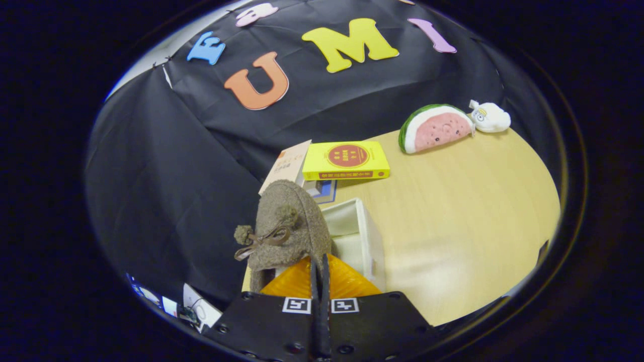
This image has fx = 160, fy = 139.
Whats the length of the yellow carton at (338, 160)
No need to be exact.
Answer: 26 cm
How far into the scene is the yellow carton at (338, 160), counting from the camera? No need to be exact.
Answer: 50 cm
